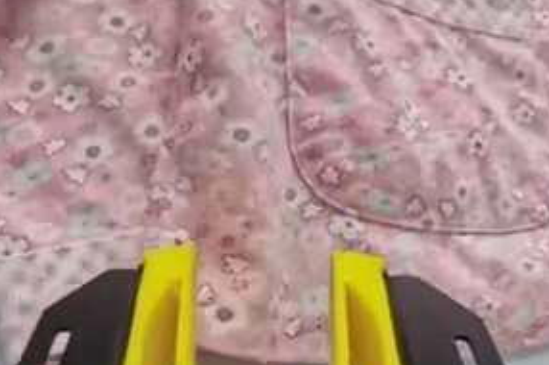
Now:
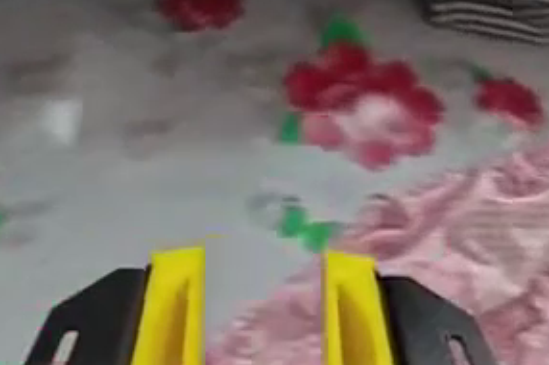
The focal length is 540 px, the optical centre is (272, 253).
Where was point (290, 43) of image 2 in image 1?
out of view
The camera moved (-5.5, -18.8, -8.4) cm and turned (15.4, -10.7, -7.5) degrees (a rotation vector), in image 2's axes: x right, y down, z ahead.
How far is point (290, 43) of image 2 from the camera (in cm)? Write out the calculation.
Match in image 1: out of view, so can't triangulate
Depth ≈ 43.9 cm
